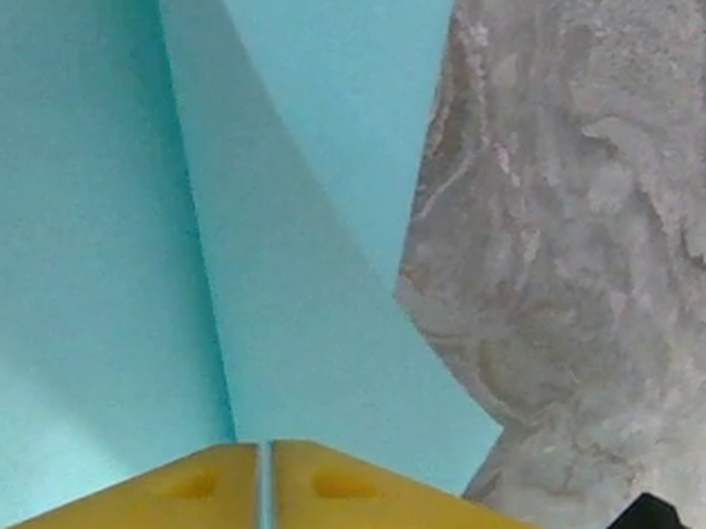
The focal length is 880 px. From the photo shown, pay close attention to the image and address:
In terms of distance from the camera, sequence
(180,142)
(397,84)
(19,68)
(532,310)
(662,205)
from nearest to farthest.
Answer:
1. (19,68)
2. (180,142)
3. (397,84)
4. (532,310)
5. (662,205)

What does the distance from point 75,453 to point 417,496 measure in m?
0.084

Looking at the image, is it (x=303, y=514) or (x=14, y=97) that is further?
(x=14, y=97)

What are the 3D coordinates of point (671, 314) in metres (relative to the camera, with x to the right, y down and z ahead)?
(0.106, 0.016, 0.314)

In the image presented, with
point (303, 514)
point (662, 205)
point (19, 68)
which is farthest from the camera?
point (662, 205)

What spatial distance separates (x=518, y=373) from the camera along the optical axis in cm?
25.0

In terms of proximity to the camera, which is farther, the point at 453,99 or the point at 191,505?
the point at 453,99

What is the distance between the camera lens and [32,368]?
5.29 inches

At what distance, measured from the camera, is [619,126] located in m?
0.246

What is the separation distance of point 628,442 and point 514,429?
8.3 cm

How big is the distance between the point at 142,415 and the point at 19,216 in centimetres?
4.6

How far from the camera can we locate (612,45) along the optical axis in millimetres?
230

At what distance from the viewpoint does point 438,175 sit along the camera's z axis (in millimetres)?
193

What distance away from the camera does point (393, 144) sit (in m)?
0.179

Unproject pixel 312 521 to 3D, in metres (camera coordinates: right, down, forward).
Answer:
(-0.004, 0.021, 0.075)

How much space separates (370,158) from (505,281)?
6.8 cm

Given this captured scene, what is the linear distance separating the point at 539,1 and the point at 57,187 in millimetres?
123

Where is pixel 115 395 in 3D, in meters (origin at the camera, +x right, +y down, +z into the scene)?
(-0.040, 0.022, 0.148)

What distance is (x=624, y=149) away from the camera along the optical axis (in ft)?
0.826

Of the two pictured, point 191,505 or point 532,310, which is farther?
point 532,310

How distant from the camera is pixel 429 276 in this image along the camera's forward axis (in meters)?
0.204

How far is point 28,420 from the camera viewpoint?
5.39 inches
